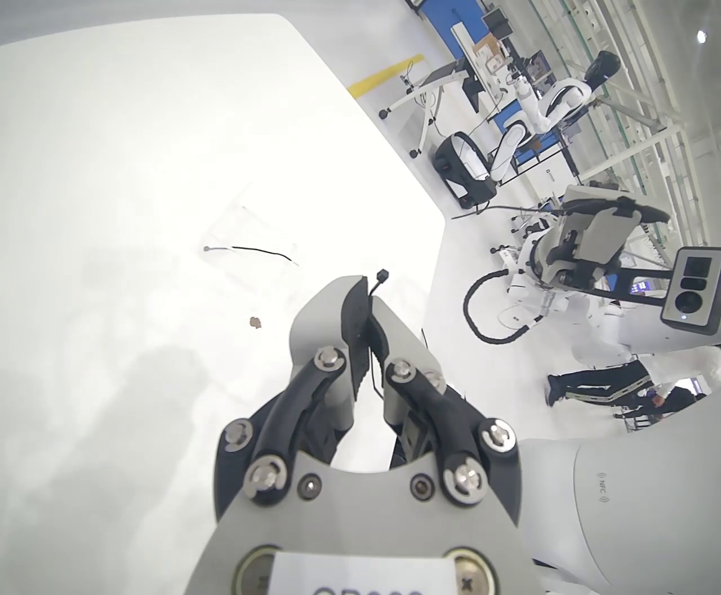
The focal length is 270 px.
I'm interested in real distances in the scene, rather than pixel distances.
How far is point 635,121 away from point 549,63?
5.673ft

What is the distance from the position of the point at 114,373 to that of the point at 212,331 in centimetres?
8.0

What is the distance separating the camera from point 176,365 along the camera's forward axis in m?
0.230

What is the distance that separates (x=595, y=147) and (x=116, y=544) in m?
6.556

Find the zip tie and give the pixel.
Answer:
[382,278]

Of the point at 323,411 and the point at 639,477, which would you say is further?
the point at 639,477

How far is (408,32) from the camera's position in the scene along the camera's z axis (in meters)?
3.461

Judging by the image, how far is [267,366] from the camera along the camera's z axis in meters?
0.285

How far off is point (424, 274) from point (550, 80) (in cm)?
599.7

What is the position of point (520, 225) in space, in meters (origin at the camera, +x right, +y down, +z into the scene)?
(2.165, -1.022, 3.757)

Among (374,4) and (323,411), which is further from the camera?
(374,4)

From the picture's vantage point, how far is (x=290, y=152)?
0.410m

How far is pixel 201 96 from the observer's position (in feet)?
1.089

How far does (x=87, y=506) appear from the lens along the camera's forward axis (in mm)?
165

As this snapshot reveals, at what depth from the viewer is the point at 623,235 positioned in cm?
16.1

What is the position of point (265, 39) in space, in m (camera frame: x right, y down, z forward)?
(-0.183, -0.462, 0.453)

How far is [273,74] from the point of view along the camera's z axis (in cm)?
43.9

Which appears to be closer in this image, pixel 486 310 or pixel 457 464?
pixel 457 464
